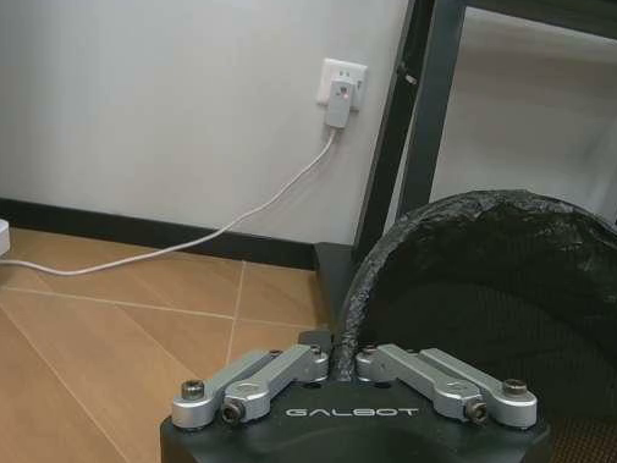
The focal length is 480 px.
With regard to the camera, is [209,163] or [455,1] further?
[209,163]

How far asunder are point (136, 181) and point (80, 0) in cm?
33.4

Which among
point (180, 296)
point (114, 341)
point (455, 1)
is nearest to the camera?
point (455, 1)

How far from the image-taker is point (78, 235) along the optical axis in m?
0.980

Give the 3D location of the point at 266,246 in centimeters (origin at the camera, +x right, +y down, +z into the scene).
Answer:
(-8.8, 3.0, 101.3)

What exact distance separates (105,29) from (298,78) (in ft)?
1.167

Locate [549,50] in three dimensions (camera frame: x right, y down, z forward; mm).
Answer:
(457, -344, 903)

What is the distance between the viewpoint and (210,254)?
3.322 ft

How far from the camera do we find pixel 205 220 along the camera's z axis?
3.261 ft

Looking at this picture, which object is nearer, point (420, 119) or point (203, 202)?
point (420, 119)

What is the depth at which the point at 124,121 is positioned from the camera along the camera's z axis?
0.917 m

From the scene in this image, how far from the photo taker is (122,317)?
757mm

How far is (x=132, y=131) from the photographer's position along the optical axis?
925 mm

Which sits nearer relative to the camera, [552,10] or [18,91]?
[552,10]

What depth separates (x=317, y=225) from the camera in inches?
39.78

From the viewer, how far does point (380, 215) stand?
86.1cm

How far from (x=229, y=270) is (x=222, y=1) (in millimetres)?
503

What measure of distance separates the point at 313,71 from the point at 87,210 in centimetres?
53.0

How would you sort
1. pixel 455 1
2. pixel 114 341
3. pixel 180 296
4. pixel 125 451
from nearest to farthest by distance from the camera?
pixel 125 451
pixel 455 1
pixel 114 341
pixel 180 296

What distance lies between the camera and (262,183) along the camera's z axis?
972mm

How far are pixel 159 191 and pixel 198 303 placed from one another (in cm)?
26.7

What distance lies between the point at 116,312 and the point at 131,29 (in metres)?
0.500

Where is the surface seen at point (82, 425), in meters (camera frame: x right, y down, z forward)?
(-0.258, 0.221, 0.548)
